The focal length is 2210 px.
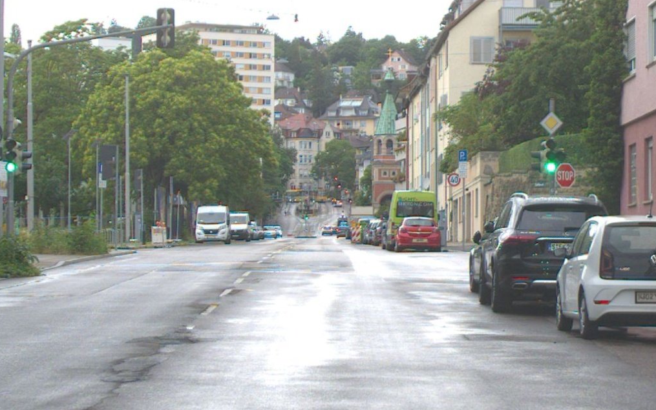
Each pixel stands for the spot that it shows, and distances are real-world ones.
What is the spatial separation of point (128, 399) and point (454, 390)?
112 inches

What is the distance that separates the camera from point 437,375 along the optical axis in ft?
66.8

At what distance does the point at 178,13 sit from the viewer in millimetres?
54816

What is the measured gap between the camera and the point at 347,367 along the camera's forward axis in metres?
21.1

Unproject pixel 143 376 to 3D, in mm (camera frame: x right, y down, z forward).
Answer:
(-1664, 1535, 19957)

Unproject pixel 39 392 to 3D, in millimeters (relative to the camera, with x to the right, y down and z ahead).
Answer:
(-2393, 1546, 18376)

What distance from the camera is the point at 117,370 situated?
2045cm

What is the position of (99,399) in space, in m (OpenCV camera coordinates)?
(-1.82, 1.54, 17.61)

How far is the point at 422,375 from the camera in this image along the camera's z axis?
20282mm

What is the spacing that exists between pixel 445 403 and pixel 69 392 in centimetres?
326

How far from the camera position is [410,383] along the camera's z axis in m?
19.3

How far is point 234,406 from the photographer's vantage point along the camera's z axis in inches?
674

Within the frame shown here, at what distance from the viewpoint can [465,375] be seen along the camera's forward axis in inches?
809

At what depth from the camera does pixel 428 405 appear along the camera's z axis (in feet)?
55.8
